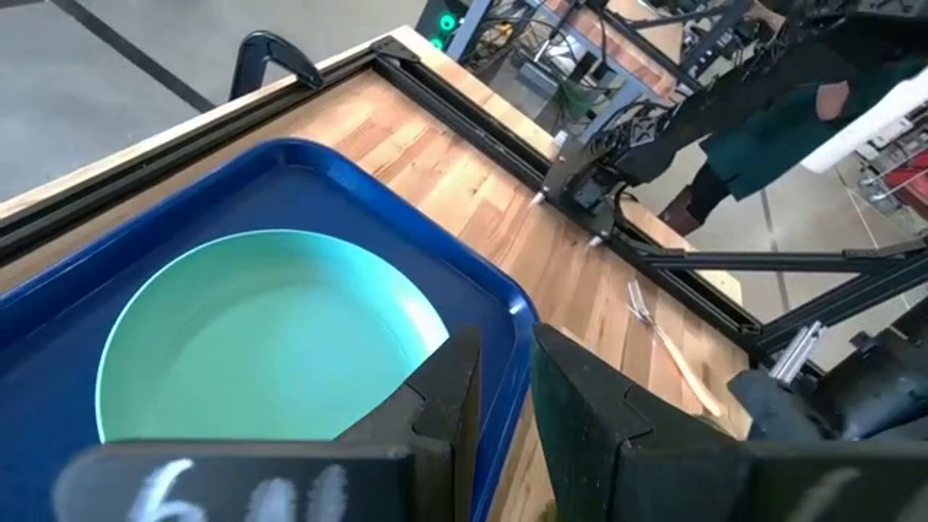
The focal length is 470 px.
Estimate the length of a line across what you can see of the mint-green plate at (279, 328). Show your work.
Real size ≈ 24.6 cm
Edges: (109, 337), (447, 332)
Apparent size = √((447 - 109)² + (337 - 332)²) = 338 px
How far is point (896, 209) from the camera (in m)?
4.586
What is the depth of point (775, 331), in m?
0.711
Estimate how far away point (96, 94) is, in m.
1.459
